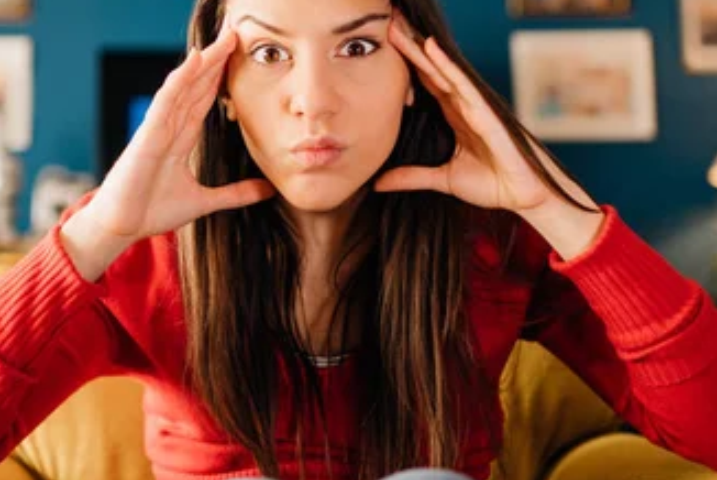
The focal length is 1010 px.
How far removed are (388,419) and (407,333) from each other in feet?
0.32

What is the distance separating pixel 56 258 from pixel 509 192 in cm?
48

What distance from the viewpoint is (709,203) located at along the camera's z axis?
3137mm

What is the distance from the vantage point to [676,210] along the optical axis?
123 inches

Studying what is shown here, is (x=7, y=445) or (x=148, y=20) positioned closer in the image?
(x=7, y=445)

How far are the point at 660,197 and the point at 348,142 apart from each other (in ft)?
7.49

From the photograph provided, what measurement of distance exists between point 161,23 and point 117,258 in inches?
80.4

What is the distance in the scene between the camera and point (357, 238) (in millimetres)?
1213

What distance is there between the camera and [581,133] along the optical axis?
3.12 meters

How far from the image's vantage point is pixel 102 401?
1.45 meters

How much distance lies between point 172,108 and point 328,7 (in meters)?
0.19

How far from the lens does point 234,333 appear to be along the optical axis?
1.12m

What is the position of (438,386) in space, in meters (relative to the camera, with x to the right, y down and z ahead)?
(0.09, 0.16, 1.11)

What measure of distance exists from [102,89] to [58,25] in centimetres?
27

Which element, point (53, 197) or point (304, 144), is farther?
point (53, 197)

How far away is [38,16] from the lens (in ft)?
9.77

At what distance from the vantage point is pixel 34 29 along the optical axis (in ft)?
9.76

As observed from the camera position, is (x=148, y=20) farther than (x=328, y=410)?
Yes

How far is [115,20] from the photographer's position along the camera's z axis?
3.01m

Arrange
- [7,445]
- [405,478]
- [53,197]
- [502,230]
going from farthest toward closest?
[53,197], [502,230], [7,445], [405,478]

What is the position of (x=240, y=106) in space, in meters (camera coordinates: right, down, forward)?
(-0.13, -0.14, 1.07)

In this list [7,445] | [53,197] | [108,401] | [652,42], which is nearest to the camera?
[7,445]

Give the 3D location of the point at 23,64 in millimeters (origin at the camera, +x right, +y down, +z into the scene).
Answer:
(-1011, -527, 2955)
